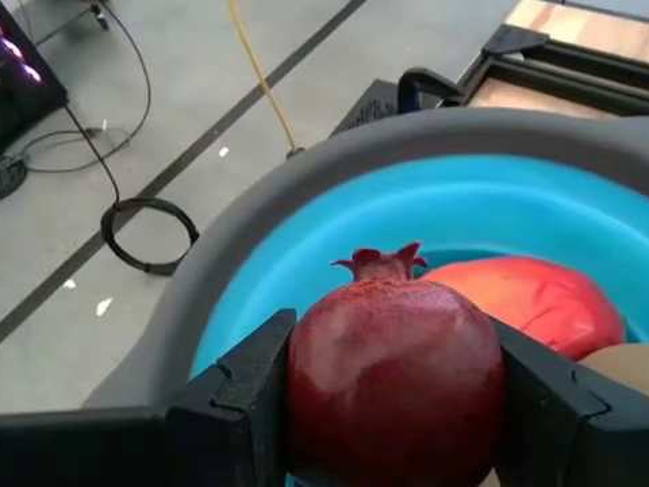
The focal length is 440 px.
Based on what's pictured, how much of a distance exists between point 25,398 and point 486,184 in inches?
61.29

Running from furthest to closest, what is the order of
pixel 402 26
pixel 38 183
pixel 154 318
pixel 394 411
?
pixel 402 26 > pixel 38 183 > pixel 154 318 > pixel 394 411

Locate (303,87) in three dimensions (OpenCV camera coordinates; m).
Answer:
(-0.089, -0.682, 1.921)

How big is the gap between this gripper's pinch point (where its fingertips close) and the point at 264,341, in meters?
0.04

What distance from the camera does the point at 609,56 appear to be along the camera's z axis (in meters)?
0.49

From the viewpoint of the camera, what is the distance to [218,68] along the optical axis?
82.00 inches

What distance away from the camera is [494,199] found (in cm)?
17.2

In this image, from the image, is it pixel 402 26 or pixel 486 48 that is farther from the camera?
pixel 402 26

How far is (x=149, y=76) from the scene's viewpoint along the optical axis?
2.13 metres

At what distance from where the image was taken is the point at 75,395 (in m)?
1.29

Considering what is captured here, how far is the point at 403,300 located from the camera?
3.18 inches

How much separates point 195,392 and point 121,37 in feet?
9.05

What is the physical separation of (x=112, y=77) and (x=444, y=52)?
157.6 centimetres

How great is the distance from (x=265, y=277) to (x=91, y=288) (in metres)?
1.54

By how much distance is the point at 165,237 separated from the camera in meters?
1.52

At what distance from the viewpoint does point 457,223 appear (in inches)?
6.96

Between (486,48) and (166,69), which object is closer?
(486,48)

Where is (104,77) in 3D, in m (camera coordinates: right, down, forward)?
(-1.069, -0.807, 2.170)

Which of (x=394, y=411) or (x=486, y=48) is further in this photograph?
(x=486, y=48)

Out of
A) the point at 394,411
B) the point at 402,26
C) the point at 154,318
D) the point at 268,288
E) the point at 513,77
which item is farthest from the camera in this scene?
the point at 402,26

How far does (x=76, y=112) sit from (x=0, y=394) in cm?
128.1

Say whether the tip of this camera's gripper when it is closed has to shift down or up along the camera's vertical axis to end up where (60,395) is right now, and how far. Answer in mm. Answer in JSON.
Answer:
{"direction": "down", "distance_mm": 426}

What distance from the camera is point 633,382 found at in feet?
0.37

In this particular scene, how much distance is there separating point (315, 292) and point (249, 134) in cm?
172.8

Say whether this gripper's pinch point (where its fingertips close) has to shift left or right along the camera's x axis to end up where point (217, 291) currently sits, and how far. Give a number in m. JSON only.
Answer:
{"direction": "left", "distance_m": 0.049}

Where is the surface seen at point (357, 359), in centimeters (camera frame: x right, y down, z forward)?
(0.6, 1.9, 7.3)

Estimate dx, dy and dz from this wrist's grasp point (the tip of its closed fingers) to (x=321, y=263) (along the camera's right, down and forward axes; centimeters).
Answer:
(-1.6, -1.3, 6.2)
